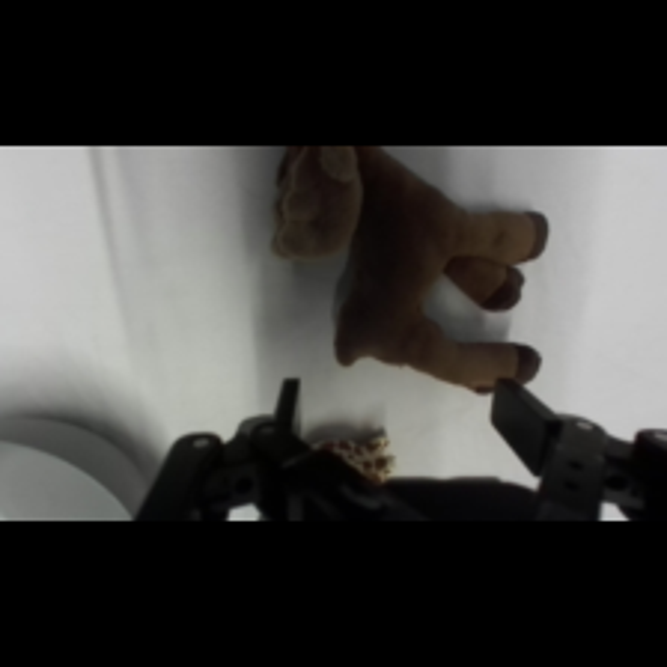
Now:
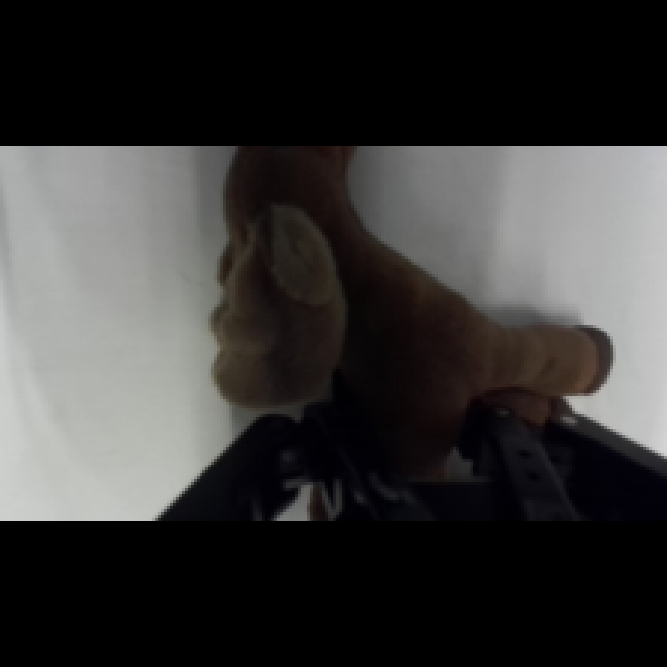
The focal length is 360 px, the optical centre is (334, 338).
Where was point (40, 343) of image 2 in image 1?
[154, 243]
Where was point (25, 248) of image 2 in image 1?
[139, 175]
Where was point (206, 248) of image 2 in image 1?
[260, 169]
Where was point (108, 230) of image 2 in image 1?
[193, 159]
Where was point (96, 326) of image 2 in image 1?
[190, 229]
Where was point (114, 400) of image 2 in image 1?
[205, 281]
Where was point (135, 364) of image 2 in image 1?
[217, 255]
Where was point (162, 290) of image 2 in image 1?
[232, 201]
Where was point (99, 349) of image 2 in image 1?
[193, 246]
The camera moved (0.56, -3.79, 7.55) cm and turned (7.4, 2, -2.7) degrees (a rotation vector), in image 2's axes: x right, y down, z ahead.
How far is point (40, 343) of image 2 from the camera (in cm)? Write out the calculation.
Same point in image 1: (154, 243)
Lens distortion: small
With the camera's turn undone = (154, 243) rotated by (-7.4, -2, 2.7) degrees = (147, 282)
Disparity in x = 147 - 40 = 107 px
Pixels from centre = 147 - 334 = -187 px
Depth = (focal length * move right - pixels from centre * move ahead) / disparity = (360 * 0.56 - (-187) * 7.55) / 107 = (201.6 - (-1411.85)) / 107 = 1613.45 / 107 = 15.1 cm
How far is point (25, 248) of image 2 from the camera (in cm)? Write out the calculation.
Same point in image 1: (139, 175)
Lens distortion: small
With the camera's turn undone = (139, 175) rotated by (-7.4, -2, 2.7) degrees = (139, 217)
Disparity in x = 139 - 25 = 114 px
Pixels from centre = 139 - 334 = -195 px
Depth = (focal length * move right - pixels from centre * move ahead) / disparity = (360 * 0.56 - (-195) * 7.55) / 114 = (201.6 - (-1472.25)) / 114 = 1673.85 / 114 = 14.7 cm
